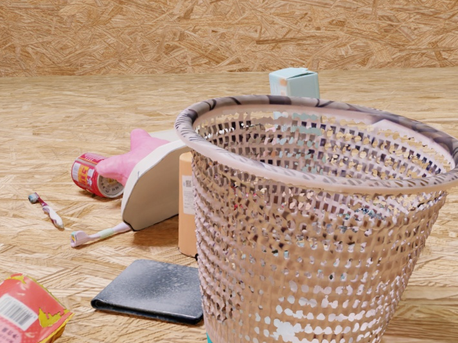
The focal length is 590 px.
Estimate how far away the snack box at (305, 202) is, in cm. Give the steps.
Opposite edges: (270, 196), (345, 209)
Actual span across the view ≈ 11.4 cm
Span in the image = √((345 − 270)² + (209 − 196)²) = 76 px
Distance = focal length × actual span ÷ span in the image = 590 × 11.4 ÷ 76 = 88.5 cm
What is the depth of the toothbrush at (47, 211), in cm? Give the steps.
Opposite edges: (29, 194), (64, 228)
Actual span across the view ≈ 7.6 cm
Span in the image = √((64 − 29)² + (228 − 194)²) = 49 px
Distance = focal length × actual span ÷ span in the image = 590 × 7.6 ÷ 49 = 91.5 cm
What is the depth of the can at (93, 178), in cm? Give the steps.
Opposite edges: (74, 183), (121, 183)
Actual span across the view ≈ 7.9 cm
Span in the image = 121 − 74 = 47 px
Distance = focal length × actual span ÷ span in the image = 590 × 7.9 ÷ 47 = 99.2 cm
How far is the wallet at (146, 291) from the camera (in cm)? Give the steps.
Opposite edges: (91, 300), (202, 319)
Actual span across the view ≈ 12.0 cm
Span in the image = √((202 − 91)² + (319 − 300)²) = 113 px
Distance = focal length × actual span ÷ span in the image = 590 × 12.0 ÷ 113 = 62.7 cm
